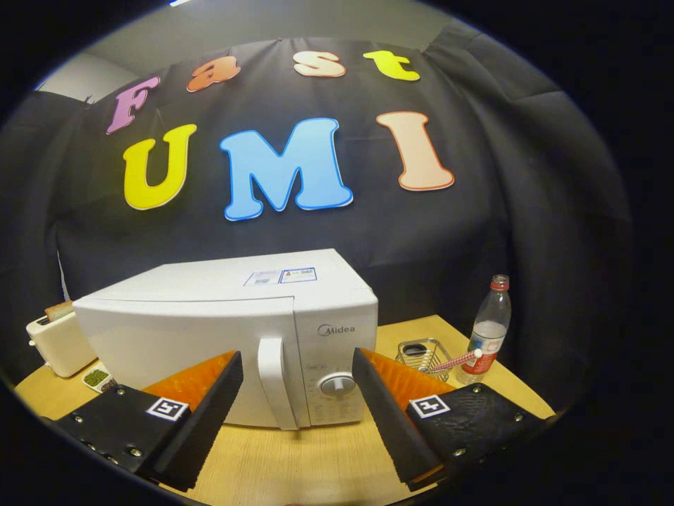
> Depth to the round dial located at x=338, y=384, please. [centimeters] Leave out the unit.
19.2
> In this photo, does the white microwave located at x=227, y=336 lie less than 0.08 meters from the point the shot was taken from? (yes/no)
no
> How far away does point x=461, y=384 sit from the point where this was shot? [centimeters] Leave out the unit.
27.5
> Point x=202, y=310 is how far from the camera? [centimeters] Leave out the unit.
16.3
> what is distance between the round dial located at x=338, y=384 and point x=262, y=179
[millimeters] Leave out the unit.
556
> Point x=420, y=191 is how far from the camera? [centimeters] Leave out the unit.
55.5
